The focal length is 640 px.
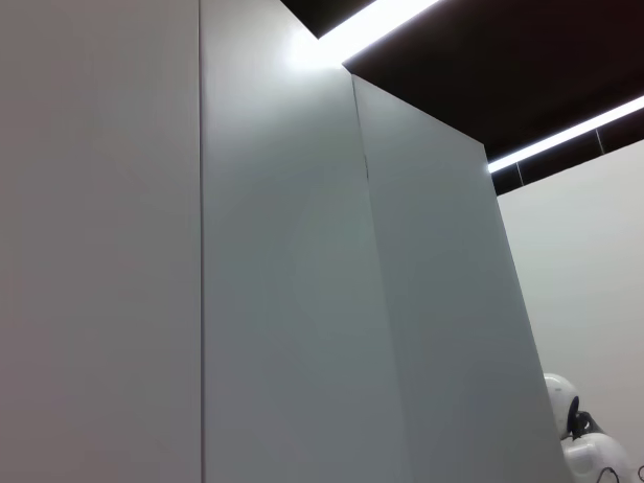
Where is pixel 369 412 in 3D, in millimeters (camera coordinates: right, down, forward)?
(61, 220, 819)

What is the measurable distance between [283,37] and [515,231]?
2.294 m

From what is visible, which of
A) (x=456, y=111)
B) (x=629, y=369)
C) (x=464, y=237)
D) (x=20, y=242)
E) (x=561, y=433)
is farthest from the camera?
(x=456, y=111)

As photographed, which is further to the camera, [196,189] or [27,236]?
[196,189]

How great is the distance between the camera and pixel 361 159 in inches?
42.55

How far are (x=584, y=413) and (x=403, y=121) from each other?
140.9 cm

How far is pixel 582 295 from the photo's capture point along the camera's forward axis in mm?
2719

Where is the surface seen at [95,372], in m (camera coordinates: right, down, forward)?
(-0.181, 0.105, 0.511)

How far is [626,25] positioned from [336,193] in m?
3.404

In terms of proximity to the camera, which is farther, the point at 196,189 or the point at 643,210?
the point at 643,210

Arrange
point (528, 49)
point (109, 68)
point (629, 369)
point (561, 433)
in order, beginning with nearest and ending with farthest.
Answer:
point (109, 68)
point (561, 433)
point (629, 369)
point (528, 49)

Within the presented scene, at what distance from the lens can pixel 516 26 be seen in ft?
12.082

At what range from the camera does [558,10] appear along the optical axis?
11.672 feet

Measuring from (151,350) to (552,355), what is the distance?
248.4 centimetres

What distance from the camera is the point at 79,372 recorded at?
0.500 metres

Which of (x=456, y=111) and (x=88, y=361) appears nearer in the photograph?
(x=88, y=361)

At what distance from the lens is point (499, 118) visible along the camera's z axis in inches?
181.38

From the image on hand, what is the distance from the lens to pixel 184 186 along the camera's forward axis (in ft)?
2.208

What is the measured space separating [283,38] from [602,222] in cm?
216.6

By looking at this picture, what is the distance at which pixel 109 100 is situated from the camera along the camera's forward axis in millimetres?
633

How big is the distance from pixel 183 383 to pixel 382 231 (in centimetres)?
52.7

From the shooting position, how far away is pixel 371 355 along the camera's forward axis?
2.856 ft

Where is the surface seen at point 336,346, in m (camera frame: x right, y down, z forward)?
(0.018, 0.134, 0.811)
